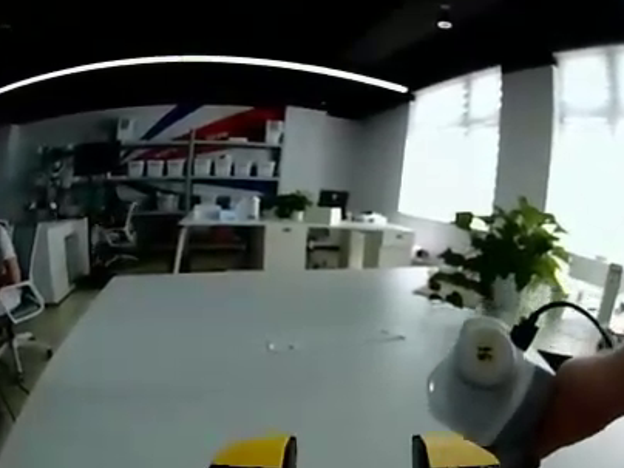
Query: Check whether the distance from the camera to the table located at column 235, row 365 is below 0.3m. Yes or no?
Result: No.
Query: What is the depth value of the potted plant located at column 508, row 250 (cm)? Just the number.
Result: 85.9
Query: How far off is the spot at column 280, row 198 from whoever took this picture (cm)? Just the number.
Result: 391.3
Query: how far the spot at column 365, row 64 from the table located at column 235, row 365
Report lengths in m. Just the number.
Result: 4.848
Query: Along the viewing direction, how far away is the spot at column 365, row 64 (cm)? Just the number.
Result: 438.8
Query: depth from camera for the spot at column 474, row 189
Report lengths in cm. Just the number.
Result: 337.9
